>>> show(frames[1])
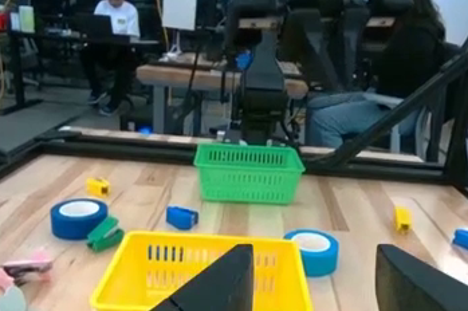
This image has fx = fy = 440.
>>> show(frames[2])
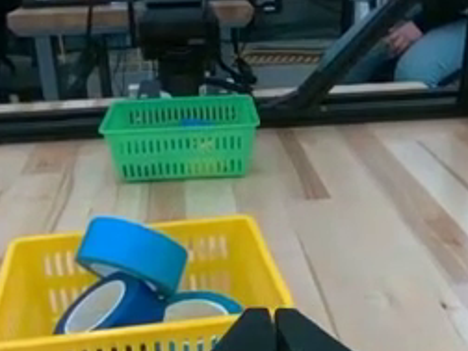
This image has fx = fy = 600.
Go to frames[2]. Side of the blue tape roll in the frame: left.
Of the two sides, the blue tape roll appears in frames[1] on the right.
